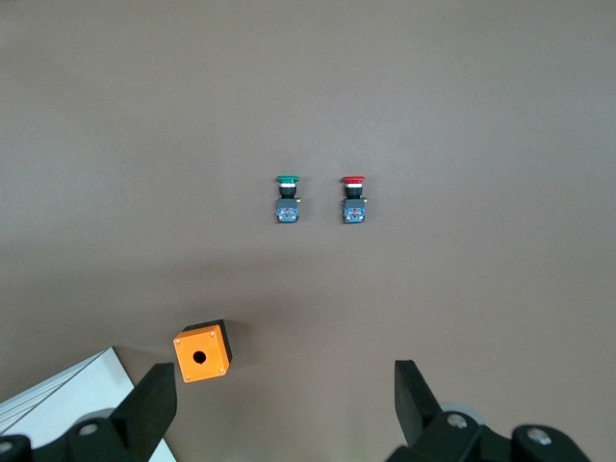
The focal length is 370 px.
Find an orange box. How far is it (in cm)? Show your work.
Location: (202, 346)
Endpoints: (177, 357), (228, 345)
Apparent span = sqrt((228 - 177)^2 + (357 - 345)^2) = 52 px
Real span: about 8.4 cm
Distance = focal length * real span / apparent span = 370 * 8.4 / 52 = 59.8 cm
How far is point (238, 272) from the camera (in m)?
0.664
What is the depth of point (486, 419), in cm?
69.5
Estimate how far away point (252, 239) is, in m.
0.657
